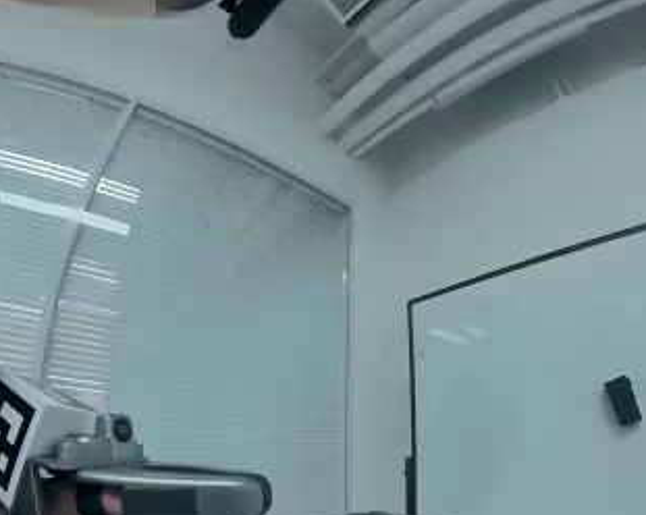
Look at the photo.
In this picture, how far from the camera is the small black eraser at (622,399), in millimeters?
The camera is 473 mm from the small black eraser at (622,399).
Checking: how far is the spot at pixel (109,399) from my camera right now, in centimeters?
Somewhere near 81.3 cm.
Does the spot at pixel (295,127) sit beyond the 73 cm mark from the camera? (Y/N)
Y
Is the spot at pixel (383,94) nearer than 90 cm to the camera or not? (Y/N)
N
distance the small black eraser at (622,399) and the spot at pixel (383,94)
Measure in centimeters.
It's about 181.2 cm.
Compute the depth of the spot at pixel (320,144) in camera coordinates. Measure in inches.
It's about 72.9 in away.
